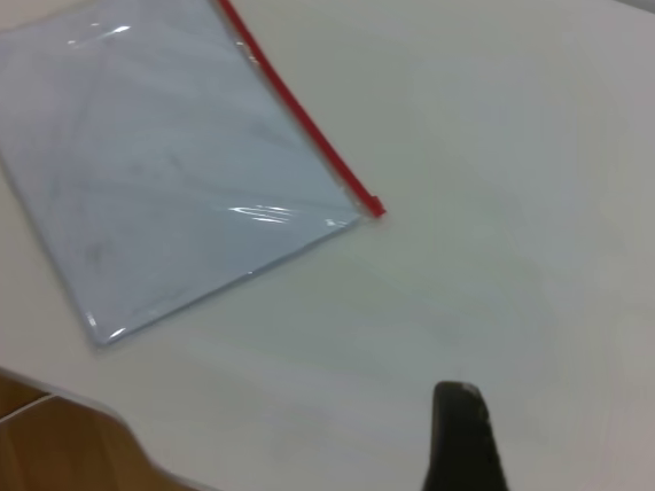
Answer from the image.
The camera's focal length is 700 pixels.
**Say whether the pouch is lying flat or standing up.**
It is lying flat.

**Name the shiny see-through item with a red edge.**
A plastic zip bag

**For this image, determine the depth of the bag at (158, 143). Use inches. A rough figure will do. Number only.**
22

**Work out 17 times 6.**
102

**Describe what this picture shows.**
A clear plastic pouch with a red strip along one edge lies on a white tabletop, with a dark gripper finger at the bottom and a brown wooden surface in the lower left corner.

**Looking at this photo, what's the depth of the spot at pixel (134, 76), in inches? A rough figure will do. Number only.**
23

